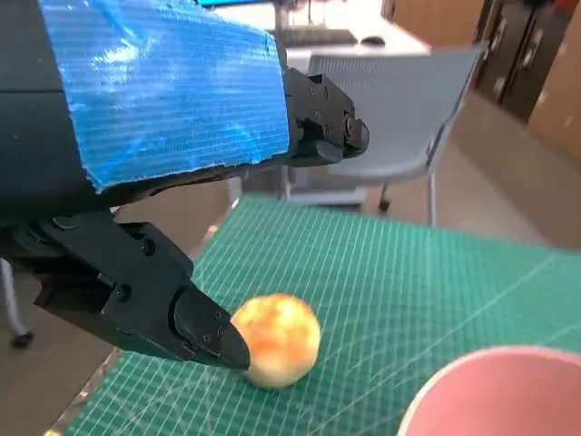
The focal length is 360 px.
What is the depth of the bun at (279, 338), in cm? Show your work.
Physical size ~ 7.4 cm
Edge pixels: (269, 295), (290, 385)
Size in pixels = sqrt((290 - 269)**2 + (385 - 295)**2) = 92 px
Depth = focal length * physical size / size in pixels = 360 * 7.4 / 92 = 29.0 cm
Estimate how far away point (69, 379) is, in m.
1.060
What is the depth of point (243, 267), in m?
0.400
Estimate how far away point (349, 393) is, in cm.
28.6
